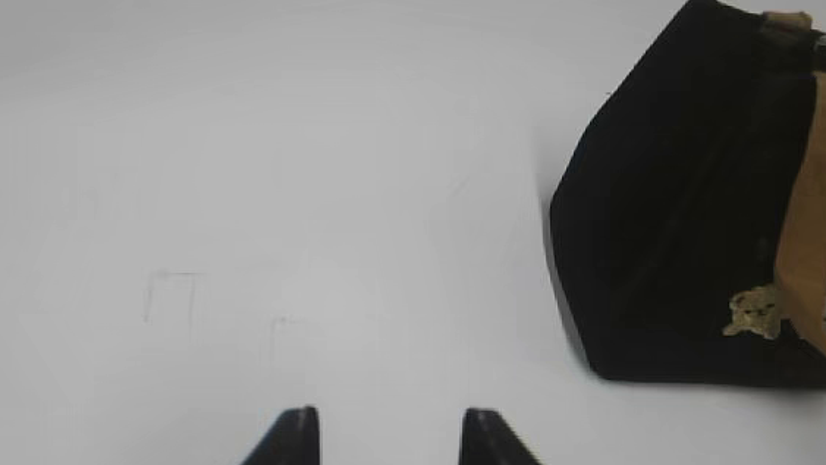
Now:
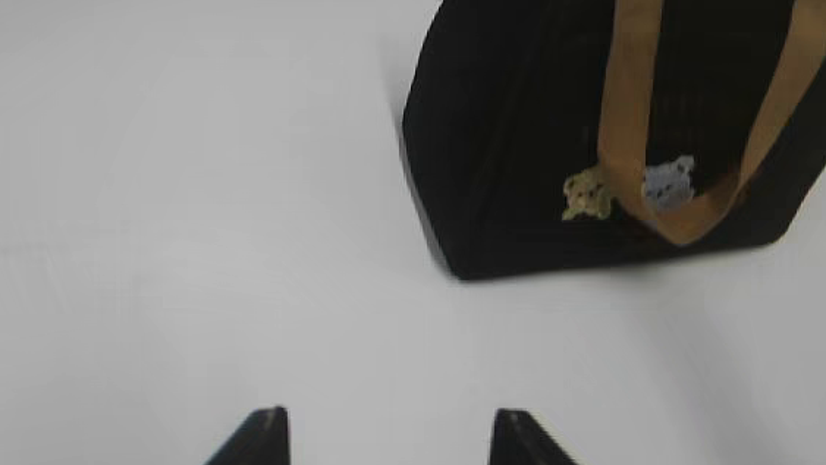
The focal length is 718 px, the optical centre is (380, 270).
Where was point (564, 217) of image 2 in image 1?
[725, 332]
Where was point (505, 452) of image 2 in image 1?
on the gripper
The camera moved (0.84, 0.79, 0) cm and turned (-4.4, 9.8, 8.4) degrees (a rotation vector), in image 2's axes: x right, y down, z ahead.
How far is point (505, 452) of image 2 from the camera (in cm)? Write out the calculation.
In image 1: it moves with the camera, so can't triangulate
Depth by eye ≈ 10.5 cm
